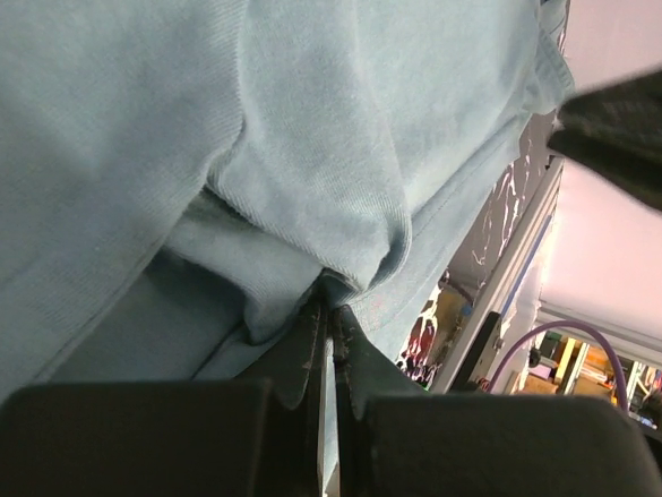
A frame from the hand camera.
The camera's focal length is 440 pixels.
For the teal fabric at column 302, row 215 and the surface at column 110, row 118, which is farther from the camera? the teal fabric at column 302, row 215
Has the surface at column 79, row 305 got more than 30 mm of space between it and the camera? yes
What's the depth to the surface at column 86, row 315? 80 mm
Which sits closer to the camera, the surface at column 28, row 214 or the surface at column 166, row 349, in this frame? the surface at column 28, row 214
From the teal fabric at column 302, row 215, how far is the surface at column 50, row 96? 64 mm
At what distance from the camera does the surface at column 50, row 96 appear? 70 mm
